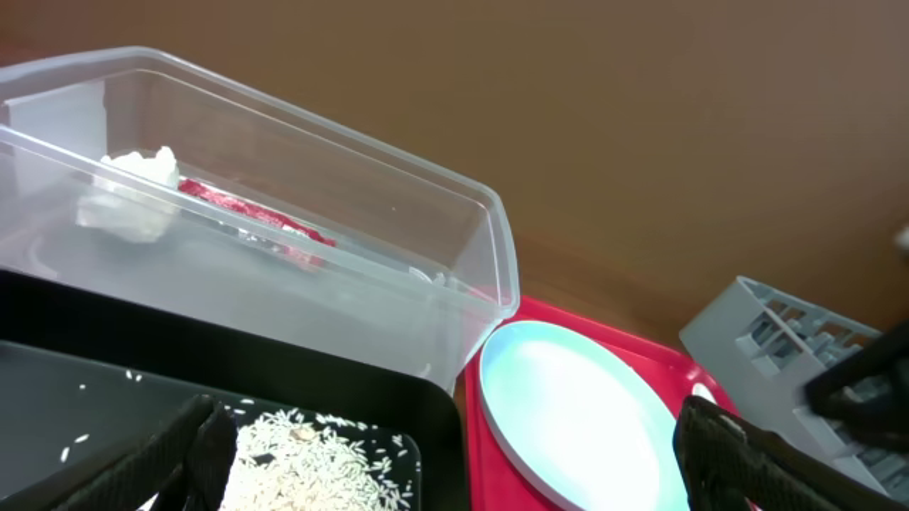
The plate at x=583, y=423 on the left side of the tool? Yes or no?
no

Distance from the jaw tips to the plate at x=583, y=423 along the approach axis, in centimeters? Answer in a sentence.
Along where the gripper points, the separation between its tips and the plate at x=583, y=423 is 20.1 cm.

